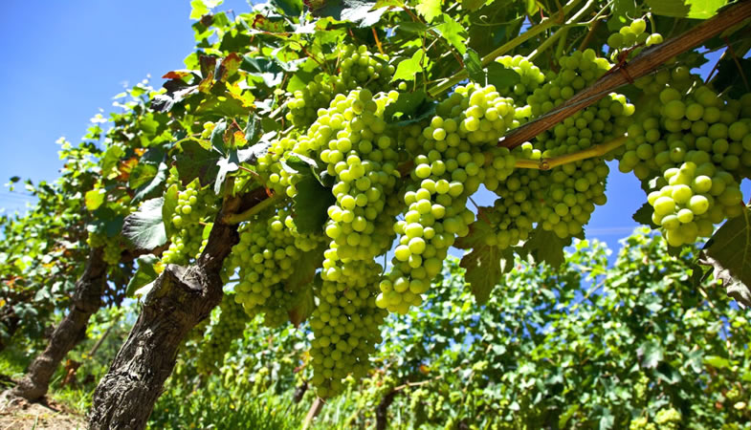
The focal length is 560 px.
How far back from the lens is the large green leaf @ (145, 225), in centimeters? roughly 80.7cm
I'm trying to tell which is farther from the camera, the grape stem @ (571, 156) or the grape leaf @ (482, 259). the grape leaf
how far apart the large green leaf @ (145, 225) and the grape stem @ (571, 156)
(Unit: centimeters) roughly 59.9cm
